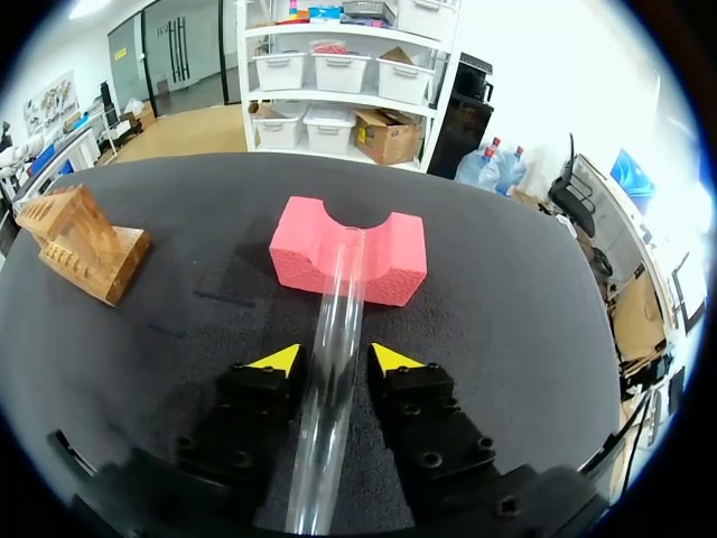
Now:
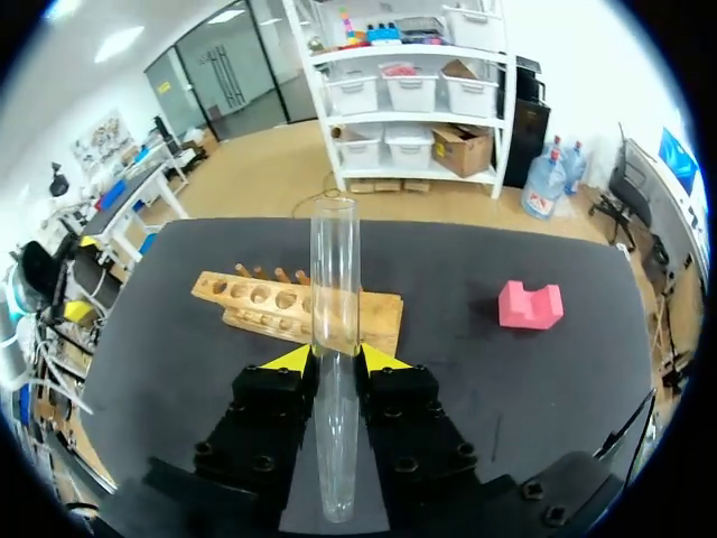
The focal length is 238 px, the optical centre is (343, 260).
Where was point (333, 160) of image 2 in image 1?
[248, 139]
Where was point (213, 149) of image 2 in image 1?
[149, 124]
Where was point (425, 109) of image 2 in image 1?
[350, 90]
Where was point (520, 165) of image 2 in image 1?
[449, 160]
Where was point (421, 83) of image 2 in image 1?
[350, 62]
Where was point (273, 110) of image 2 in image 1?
[216, 90]
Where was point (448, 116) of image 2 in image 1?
[375, 99]
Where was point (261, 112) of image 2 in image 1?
[204, 91]
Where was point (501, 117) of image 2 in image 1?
[433, 106]
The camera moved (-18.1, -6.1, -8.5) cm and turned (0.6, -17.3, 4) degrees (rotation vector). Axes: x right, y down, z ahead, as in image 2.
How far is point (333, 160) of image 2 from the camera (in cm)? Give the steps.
Match in image 1: (248, 139)
Lens distortion: too large to triangulate
Depth ≈ 154.5 cm
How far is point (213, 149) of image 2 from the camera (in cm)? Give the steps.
Match in image 1: (149, 124)
Lens distortion: too large to triangulate
Depth ≈ 321.7 cm
